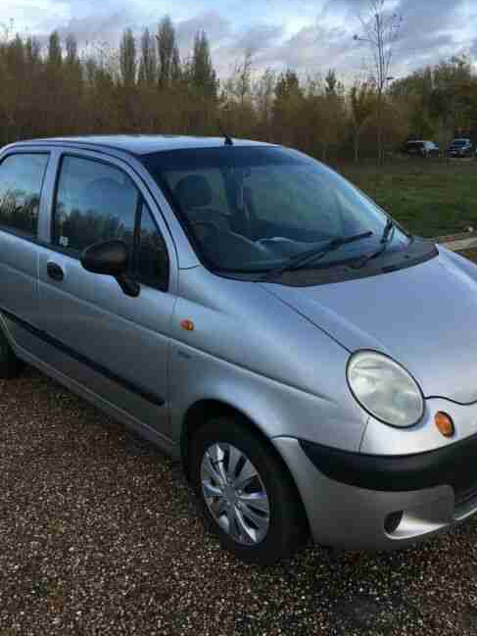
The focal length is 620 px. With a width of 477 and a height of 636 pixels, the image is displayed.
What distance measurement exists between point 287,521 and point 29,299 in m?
2.17

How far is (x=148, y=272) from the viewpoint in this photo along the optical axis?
111 inches

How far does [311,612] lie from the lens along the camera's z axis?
7.56ft

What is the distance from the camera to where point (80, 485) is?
3.14 metres

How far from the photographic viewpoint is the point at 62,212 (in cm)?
344

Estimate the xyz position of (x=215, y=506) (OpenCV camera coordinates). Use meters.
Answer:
(-0.10, 0.80, 2.64)

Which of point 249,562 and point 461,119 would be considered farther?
point 461,119

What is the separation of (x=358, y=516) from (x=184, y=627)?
0.75m

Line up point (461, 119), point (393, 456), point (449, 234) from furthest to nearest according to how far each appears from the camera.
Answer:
1. point (461, 119)
2. point (449, 234)
3. point (393, 456)

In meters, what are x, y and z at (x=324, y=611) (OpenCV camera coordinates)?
(0.32, 1.08, 2.31)

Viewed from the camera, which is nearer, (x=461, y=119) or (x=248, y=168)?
(x=248, y=168)

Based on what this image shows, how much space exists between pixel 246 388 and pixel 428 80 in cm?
6116

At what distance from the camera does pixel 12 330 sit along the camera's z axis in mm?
4053

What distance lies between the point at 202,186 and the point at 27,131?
18687mm

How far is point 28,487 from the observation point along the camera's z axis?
123 inches

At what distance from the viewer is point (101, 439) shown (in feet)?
11.8

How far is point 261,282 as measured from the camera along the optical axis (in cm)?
251

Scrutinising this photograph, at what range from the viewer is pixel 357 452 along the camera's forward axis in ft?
6.85

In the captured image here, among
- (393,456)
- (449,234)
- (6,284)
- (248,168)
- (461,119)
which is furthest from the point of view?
(461,119)

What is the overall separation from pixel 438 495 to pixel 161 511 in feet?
4.38

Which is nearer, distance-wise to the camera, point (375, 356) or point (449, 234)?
point (375, 356)

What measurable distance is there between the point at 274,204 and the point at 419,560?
180cm

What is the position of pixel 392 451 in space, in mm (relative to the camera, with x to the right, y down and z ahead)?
(511, 442, 2073)
